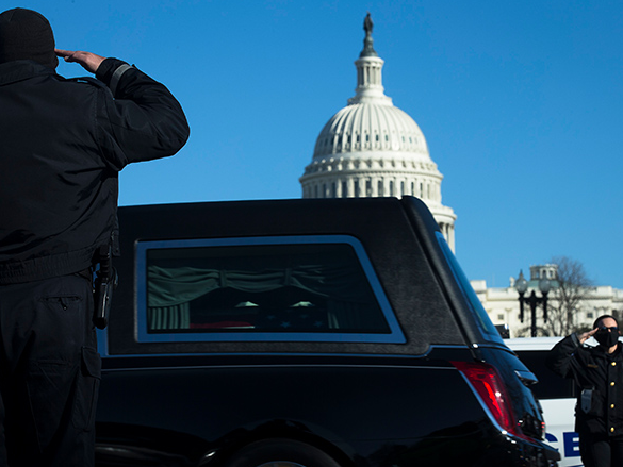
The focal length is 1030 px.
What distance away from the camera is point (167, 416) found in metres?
3.56

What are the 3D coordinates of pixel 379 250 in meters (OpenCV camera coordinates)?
(0.25, 0.06, 3.82)

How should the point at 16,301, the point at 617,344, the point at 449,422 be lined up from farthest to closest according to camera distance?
the point at 617,344 > the point at 449,422 > the point at 16,301

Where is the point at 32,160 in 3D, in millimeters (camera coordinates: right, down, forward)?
(-681, -179, 2491)

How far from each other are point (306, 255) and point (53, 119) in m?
1.52

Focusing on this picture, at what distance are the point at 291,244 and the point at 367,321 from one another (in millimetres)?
430

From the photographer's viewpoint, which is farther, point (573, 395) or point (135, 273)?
point (573, 395)

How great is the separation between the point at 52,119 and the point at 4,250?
34 cm

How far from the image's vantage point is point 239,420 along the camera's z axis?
11.6ft

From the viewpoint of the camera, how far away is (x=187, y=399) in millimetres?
3570

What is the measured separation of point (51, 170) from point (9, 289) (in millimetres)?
307

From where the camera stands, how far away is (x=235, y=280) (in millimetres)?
3857

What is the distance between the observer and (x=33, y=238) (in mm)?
2481

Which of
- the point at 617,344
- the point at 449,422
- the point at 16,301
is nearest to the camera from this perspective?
the point at 16,301

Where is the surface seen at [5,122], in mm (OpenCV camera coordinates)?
(-752, -272, 2509)

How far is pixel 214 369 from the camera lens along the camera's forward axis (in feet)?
11.9

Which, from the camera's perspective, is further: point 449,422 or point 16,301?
point 449,422

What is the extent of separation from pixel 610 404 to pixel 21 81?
5.53 metres

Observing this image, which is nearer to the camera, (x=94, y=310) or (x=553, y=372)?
(x=94, y=310)

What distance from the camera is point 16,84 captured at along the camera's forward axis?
257cm

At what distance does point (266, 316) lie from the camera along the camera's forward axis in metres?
3.78

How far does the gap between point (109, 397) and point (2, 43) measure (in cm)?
143

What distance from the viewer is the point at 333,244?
3861mm
